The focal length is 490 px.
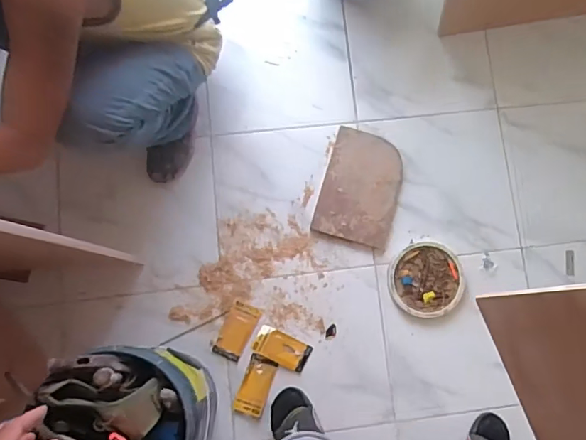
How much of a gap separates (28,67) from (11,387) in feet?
1.771

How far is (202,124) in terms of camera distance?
1307 millimetres

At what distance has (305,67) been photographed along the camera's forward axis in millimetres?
1310

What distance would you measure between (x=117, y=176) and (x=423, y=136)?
0.772 metres

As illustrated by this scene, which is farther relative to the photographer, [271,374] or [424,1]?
[424,1]

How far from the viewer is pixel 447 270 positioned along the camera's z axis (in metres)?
1.179

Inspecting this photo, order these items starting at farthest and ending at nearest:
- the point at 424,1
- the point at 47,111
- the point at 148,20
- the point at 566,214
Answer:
1. the point at 424,1
2. the point at 566,214
3. the point at 148,20
4. the point at 47,111

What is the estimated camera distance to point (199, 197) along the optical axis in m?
1.272

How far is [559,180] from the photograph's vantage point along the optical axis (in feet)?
3.891

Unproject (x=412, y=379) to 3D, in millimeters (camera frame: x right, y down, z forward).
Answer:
(291, 386, 1146)

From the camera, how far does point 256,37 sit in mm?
1324

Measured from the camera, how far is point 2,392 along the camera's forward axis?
91.5cm

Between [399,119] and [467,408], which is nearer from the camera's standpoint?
[467,408]

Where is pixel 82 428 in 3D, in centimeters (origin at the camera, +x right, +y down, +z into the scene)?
(-35.7, 36.2, 90.4)

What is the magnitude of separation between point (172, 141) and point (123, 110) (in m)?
0.275

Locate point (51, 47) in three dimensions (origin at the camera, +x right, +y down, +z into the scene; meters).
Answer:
(-0.375, -0.273, 0.851)

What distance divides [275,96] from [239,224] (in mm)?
350

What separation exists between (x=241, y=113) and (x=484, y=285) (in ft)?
2.505

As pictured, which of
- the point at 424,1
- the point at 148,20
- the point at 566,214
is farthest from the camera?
the point at 424,1

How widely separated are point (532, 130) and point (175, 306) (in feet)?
3.316

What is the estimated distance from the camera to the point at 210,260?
124.8 centimetres

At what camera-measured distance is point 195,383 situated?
105.5 centimetres

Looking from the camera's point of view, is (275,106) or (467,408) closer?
(467,408)
